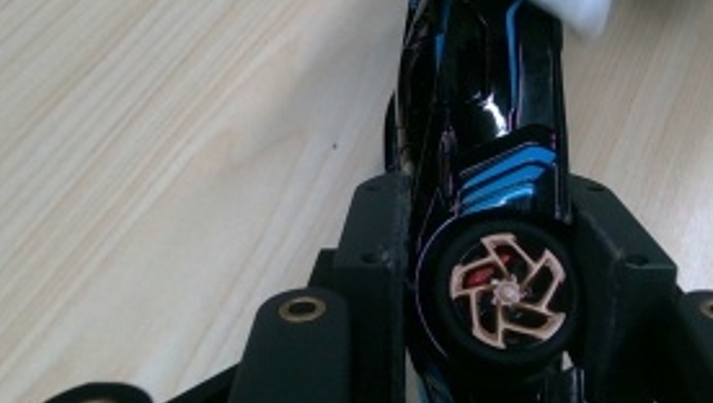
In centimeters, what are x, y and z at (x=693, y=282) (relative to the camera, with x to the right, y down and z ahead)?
(8.6, 2.1, 13.3)

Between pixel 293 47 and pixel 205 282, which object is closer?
pixel 205 282

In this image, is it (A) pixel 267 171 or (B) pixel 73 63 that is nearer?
(A) pixel 267 171

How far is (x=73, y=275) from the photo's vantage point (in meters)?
0.167

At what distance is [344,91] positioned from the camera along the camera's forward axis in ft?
0.587

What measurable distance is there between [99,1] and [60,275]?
0.355 feet

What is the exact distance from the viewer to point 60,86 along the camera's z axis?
0.200 meters

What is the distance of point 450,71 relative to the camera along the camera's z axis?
9.1 centimetres

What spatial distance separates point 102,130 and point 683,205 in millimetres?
177

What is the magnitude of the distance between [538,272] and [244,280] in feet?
0.335

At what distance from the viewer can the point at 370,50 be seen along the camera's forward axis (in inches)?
7.26

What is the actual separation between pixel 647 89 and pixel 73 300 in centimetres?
17.6

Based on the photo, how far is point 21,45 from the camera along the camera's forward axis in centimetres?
21.3

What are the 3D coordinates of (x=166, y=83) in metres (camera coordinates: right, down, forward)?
(-0.062, -0.039, 0.193)

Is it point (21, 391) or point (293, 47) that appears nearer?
point (21, 391)

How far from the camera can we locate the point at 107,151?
0.184 meters

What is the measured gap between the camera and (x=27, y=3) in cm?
22.3

